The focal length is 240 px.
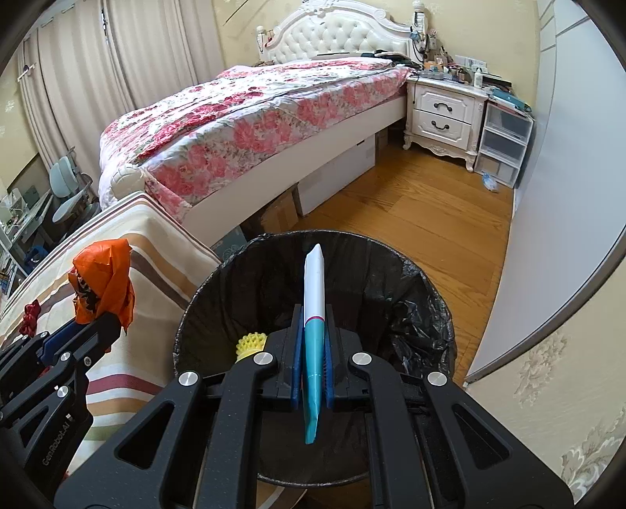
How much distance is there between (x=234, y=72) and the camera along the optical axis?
172.8cm

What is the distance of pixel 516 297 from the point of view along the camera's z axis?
1.665ft

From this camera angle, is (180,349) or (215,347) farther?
(215,347)

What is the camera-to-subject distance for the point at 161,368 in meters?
0.181

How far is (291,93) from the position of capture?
2.447ft

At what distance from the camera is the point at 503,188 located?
3.866ft

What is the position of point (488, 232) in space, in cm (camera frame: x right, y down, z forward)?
(86.2, -10.2, 96.3)

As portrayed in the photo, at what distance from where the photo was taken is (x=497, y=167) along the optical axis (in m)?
1.177

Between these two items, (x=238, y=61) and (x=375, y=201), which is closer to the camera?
(x=375, y=201)

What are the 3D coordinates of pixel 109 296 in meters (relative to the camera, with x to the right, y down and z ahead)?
(-0.115, 0.025, 0.098)

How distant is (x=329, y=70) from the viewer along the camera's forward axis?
0.986m

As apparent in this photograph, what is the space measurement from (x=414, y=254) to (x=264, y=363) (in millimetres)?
977

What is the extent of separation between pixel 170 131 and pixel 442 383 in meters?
0.771

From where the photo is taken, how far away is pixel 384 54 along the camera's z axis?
3.854ft

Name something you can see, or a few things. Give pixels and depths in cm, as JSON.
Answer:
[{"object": "white nightstand", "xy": [444, 114], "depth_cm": 117.6}, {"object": "floral quilt", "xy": [254, 114], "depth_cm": 65.4}, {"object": "teal-and-white tube", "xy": [314, 313], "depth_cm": 10.9}, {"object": "bin", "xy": [391, 266], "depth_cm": 25.2}]

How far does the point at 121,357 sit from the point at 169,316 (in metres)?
0.106

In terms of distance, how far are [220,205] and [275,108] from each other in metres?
0.375

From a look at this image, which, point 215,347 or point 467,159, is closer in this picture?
point 215,347
